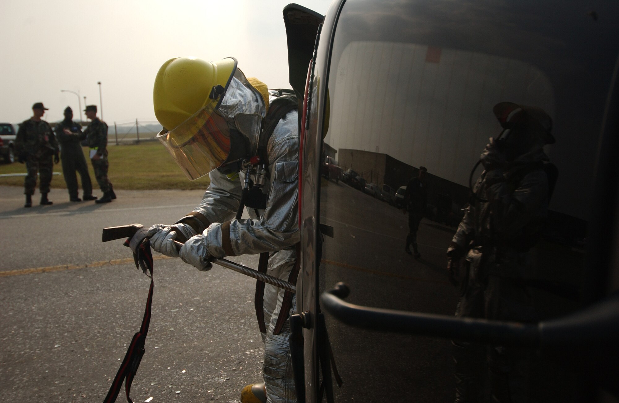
Q1. How far is it from the point at <80, 346> over to the yellow fire helmet near <193, 112>? Answer in a sentence.
A1. It comes to 4.1 feet.

Q2. When you look at this photo, can you tell me which of the two, the point at <204, 92> or the point at <91, 342>, is positioned farther away from the camera that took it? Answer in a sentence.
A2. I think the point at <91, 342>.

Q3. Verify: the point at <80, 346> has smaller depth from the camera than the yellow fire helmet near <193, 112>.
A3. Nope.

Q4. How far into the scene is the point at <253, 115>, counting from the camera? Answer in a sentence.
A4. I'd estimate 6.9 feet.

Q5. Straight-line distance, the point at <204, 92> to the point at <91, 342>? Tell me briefly.
A5. Approximately 4.3 feet.

